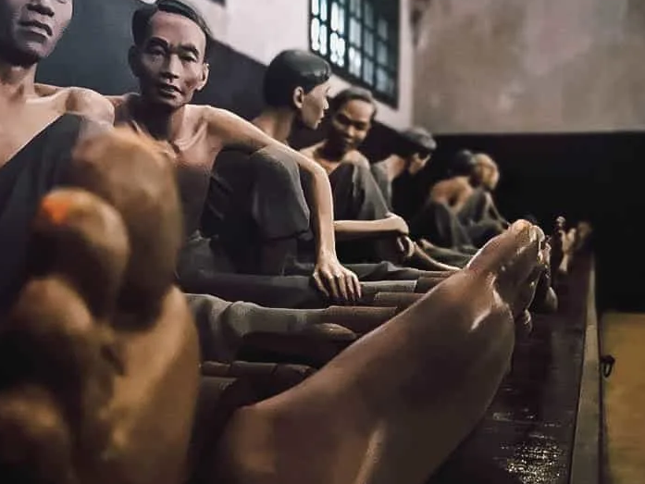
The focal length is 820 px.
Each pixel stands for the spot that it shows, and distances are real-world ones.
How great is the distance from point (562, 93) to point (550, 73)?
18cm

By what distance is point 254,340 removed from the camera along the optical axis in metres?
1.06

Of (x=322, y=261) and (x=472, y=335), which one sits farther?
(x=322, y=261)

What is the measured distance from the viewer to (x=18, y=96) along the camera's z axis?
1.15 metres

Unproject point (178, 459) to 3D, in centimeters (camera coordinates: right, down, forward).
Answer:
(-9, 13, 49)

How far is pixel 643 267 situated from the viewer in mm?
6172

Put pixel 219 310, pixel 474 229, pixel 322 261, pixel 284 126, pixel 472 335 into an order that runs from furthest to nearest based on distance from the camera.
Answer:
pixel 474 229, pixel 284 126, pixel 322 261, pixel 219 310, pixel 472 335

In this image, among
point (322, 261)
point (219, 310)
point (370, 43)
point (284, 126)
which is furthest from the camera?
point (370, 43)

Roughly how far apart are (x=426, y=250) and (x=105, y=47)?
1.66 m

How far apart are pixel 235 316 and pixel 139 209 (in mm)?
801

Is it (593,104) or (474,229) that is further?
(593,104)

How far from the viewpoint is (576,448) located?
1.26 metres

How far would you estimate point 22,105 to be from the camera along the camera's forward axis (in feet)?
3.76

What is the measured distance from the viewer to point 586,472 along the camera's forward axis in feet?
3.74

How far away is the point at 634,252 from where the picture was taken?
614cm

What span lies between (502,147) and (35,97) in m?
5.57

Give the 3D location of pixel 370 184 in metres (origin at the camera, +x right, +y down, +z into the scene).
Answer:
(0.13, -0.16, 2.27)

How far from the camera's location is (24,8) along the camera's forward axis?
1096 millimetres

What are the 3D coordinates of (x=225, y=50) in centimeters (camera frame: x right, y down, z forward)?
(-29, -57, 246)

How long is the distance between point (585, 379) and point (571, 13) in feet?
16.7

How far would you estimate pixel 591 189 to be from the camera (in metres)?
6.27

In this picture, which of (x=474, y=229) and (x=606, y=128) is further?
(x=606, y=128)

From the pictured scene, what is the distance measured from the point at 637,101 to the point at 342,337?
5798 mm
